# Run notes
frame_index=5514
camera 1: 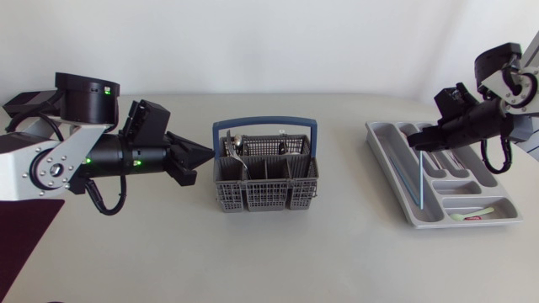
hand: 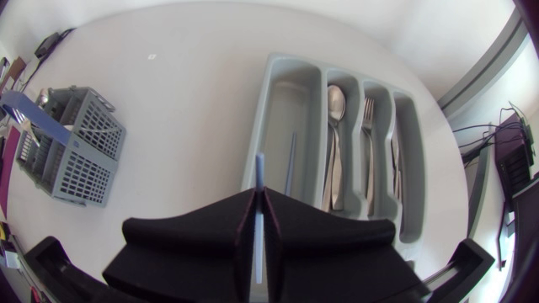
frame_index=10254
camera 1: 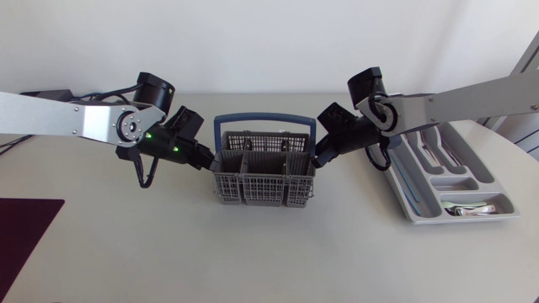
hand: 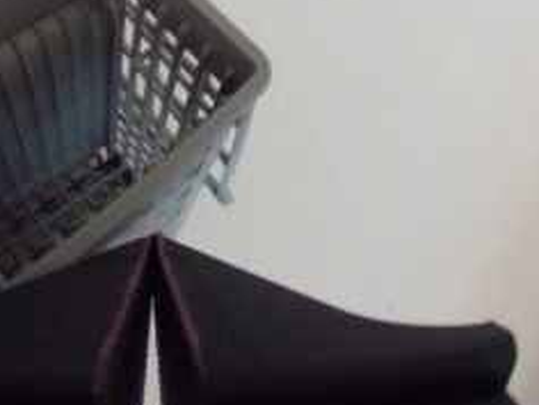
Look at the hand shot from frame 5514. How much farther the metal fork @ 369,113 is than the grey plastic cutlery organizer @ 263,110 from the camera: 59 mm.
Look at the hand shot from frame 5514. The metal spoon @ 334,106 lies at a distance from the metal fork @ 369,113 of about 74 mm.
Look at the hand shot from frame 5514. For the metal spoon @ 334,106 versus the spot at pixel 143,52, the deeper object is the spot at pixel 143,52.
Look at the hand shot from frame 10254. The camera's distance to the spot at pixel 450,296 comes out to 233 mm.
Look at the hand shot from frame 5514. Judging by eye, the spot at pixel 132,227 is 40 mm from the camera.
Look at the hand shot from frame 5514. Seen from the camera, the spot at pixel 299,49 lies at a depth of 371 mm.
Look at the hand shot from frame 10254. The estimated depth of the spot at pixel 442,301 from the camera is 231 mm.
